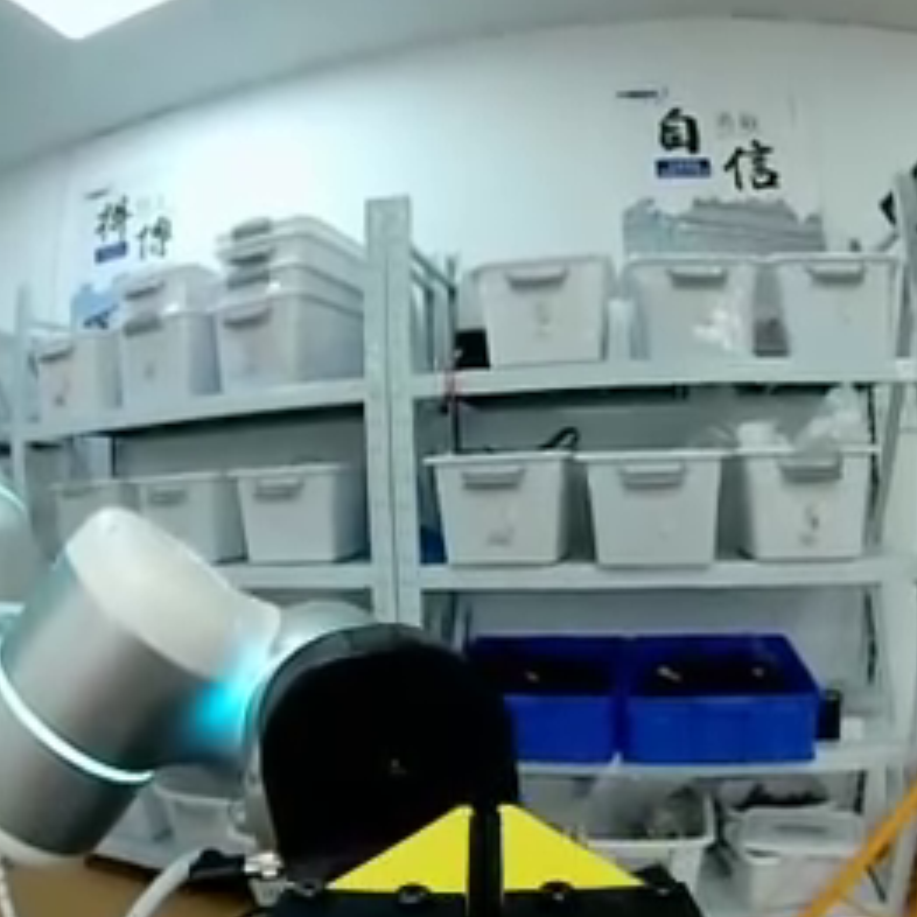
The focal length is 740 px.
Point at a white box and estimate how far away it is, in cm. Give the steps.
Position in the image: (652, 498)
Opposite edges: (593, 507), (719, 507)
Apparent size = 719 - 593 = 126 px
True size ~ 24.9 cm
Depth = focal length * true size / apparent size = 740 * 24.9 / 126 = 146.2 cm
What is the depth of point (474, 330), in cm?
180.0
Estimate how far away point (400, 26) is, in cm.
193.4
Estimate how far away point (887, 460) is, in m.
1.68
